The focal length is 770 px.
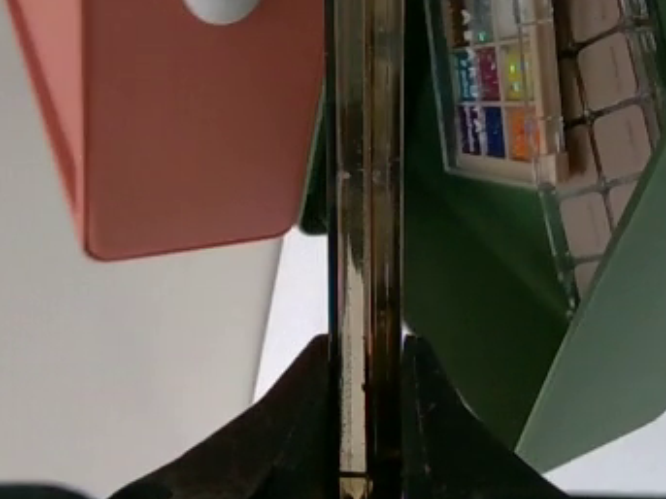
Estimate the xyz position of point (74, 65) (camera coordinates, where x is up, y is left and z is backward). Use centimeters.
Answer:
(5.2, 7.2, -22.0)

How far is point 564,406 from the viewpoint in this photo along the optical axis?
0.191 m

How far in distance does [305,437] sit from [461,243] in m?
0.201

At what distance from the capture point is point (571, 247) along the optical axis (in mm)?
238

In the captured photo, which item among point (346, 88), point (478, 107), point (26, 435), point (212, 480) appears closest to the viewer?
point (212, 480)

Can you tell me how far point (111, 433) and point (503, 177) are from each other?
25.07 inches

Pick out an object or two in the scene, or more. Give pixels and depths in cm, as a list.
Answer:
- square multicolour palette (498,80): 24.6 cm
- long brownish eyeshadow palette (366,90): 11.3 cm

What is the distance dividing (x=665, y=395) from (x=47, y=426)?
65.1 cm

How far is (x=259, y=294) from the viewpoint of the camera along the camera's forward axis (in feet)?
2.433

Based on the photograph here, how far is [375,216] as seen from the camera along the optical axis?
116mm

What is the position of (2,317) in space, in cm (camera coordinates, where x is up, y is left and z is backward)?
(-5.5, 26.4, -63.5)

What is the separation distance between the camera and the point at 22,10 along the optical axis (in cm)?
35.4

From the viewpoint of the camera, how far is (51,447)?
763mm

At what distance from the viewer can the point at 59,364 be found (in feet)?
2.275

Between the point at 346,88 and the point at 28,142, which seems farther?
the point at 28,142

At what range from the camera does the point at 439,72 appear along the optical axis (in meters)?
0.285

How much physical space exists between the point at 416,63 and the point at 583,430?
0.554 feet

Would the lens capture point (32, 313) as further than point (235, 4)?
Yes
